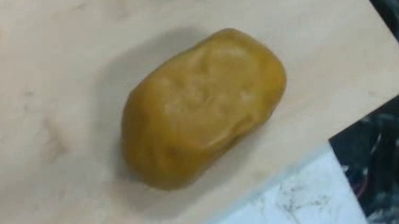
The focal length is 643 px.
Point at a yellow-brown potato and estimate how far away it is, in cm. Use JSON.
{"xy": [204, 108], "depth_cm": 30.7}
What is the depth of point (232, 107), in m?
0.31
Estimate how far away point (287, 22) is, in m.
0.36
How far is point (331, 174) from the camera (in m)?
0.37
